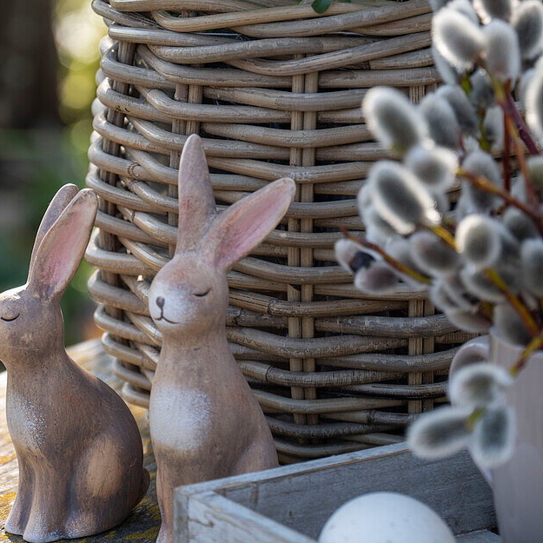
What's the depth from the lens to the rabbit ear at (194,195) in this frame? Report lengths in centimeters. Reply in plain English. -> That's 69.9 cm.
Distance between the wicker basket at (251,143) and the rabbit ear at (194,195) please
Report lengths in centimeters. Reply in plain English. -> Just about 6.8 cm.
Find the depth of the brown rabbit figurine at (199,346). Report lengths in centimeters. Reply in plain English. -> It's 68.8 cm away.
